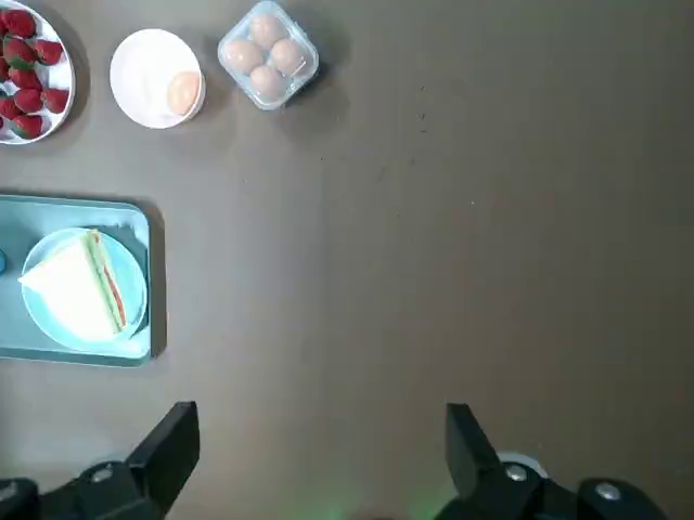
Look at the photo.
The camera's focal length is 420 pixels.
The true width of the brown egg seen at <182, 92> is 0.04m.
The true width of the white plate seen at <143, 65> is 0.12m.
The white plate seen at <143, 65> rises 0.03m from the tabletop.
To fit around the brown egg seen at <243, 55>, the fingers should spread 0.04m.
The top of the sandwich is 0.07m above the tabletop.
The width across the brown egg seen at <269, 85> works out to 0.04m.
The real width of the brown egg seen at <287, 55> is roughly 0.04m.
